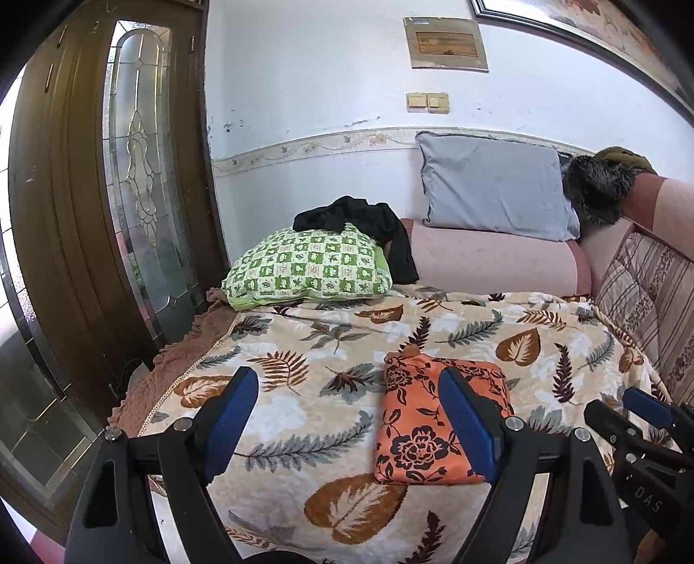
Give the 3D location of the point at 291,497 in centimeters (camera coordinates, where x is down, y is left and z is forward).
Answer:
(29.3, 8.0, 30.6)

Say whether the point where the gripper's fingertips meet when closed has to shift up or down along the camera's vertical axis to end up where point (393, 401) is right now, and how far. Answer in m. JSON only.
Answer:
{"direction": "down", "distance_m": 0.128}

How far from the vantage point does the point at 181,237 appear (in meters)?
1.003

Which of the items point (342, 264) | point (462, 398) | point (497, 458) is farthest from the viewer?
point (342, 264)

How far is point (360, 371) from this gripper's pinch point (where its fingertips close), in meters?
0.444

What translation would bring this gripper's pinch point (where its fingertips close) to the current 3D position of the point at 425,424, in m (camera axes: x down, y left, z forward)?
(0.151, -0.119, 0.221)

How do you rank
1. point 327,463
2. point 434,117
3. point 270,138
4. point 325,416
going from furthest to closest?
point 270,138
point 434,117
point 325,416
point 327,463

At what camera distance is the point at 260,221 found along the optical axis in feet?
4.093

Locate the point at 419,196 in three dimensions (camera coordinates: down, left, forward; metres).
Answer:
(-0.411, -0.296, 0.990)

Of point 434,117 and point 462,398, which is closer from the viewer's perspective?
point 462,398

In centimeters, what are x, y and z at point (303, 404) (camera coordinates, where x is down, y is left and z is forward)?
(19.6, 7.9, 46.2)

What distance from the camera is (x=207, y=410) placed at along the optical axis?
7.7cm

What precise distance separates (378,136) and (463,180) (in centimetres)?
38.8

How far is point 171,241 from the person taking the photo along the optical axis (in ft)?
3.119

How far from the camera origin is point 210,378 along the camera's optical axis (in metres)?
0.527

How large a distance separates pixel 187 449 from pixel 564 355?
74.3 cm

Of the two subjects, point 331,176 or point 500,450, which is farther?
point 331,176

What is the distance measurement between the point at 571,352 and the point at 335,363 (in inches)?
24.13

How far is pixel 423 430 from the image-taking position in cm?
34.0

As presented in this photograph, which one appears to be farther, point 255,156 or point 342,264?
point 255,156

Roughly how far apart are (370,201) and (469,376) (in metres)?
0.845

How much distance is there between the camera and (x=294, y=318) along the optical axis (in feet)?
2.466

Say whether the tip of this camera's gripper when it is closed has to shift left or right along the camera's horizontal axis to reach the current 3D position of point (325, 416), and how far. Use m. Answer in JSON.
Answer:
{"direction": "left", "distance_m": 0.037}

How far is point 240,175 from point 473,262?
112.7 centimetres

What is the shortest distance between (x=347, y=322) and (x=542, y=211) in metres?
0.816

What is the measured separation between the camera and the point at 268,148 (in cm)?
106.6

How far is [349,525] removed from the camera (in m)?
0.266
